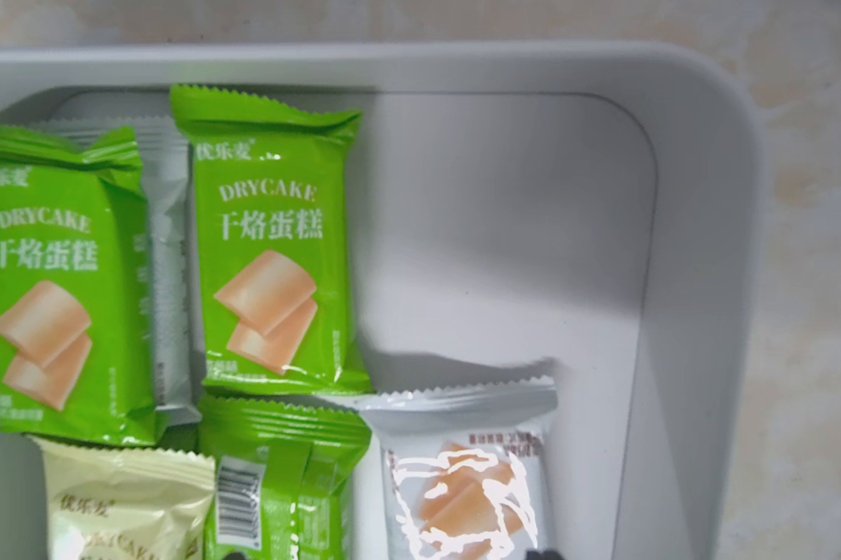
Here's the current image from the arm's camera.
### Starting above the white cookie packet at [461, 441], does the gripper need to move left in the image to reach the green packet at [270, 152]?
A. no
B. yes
B

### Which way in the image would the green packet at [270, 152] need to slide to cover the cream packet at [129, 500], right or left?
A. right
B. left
B

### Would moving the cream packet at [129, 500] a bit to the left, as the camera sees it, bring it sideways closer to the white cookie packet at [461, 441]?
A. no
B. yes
A

